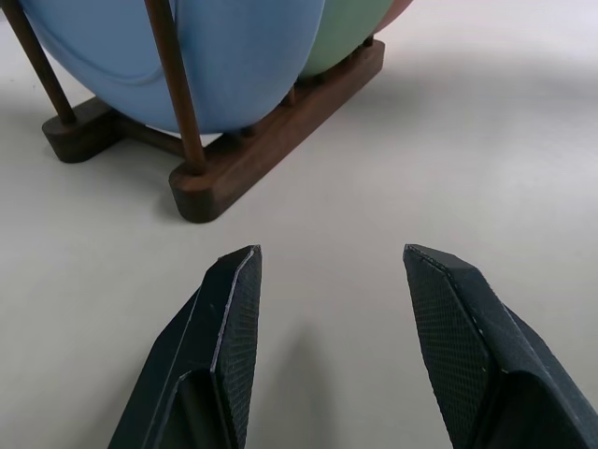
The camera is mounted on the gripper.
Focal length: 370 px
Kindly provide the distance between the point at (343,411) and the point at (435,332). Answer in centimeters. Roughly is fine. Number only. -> 5
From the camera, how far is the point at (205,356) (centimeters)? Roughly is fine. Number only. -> 6
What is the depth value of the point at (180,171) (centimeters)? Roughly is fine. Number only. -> 17
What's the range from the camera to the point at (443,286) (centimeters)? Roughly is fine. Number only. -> 8
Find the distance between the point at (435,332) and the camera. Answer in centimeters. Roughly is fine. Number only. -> 8
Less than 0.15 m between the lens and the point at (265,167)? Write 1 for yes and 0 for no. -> 0
